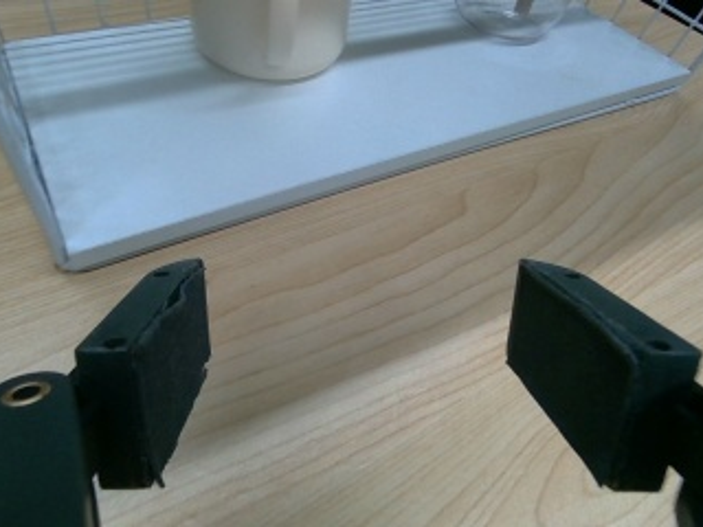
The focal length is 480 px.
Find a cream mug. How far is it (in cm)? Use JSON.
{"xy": [271, 38], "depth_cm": 22.6}
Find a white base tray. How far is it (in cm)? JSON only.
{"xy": [181, 148], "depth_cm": 21.4}
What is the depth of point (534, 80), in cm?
28.4
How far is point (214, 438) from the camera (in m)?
0.155
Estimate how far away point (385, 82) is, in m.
0.263
